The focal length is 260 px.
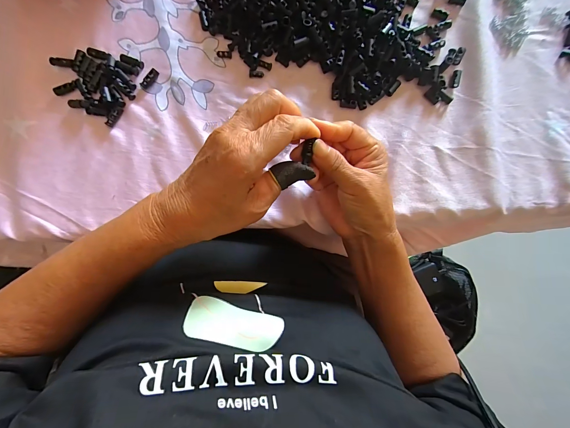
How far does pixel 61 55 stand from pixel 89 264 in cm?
25.7

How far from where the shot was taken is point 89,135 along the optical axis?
29.7 centimetres

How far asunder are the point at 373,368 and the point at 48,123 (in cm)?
41.4

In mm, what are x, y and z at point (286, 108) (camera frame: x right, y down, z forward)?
(1, -81, 203)

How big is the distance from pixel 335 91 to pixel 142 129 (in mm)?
225

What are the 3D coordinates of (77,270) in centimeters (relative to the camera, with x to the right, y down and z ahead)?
(-16.2, 4.4, 20.6)

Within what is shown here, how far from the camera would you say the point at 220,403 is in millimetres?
163

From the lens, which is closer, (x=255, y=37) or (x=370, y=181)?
(x=370, y=181)

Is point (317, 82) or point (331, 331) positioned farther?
point (317, 82)

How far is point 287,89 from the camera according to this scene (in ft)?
1.008

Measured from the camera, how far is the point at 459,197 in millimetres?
301

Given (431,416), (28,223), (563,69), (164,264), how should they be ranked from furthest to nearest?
1. (563,69)
2. (28,223)
3. (164,264)
4. (431,416)

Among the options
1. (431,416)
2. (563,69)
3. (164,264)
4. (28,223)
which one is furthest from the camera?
(563,69)

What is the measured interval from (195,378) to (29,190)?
284 millimetres

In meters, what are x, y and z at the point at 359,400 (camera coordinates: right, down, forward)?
(0.052, 0.130, 0.185)

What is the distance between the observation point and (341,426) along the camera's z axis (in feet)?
0.548

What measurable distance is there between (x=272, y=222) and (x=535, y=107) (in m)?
0.337

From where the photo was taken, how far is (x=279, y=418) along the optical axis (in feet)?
0.534

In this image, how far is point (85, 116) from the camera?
0.297 m

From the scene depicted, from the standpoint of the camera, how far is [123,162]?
0.297m

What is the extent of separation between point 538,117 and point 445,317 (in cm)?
45.1

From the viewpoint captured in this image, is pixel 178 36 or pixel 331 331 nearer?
pixel 331 331

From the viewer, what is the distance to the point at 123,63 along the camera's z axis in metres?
0.298
